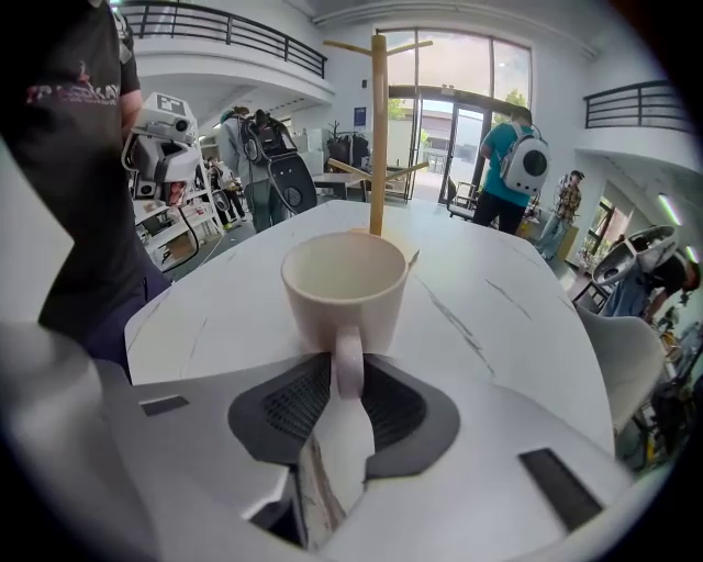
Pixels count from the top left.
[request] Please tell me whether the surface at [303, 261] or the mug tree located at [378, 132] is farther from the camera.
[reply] The mug tree located at [378, 132] is deeper.
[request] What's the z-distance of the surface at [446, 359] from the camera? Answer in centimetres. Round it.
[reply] About 14 centimetres from the camera.
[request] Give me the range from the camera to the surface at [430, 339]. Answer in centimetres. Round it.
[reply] 16 centimetres, roughly.
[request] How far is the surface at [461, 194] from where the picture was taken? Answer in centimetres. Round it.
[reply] It's about 318 centimetres away.
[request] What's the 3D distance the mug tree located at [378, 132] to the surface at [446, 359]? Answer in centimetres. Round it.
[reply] It's about 29 centimetres.
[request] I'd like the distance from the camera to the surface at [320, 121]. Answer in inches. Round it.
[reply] Looks like 125 inches.
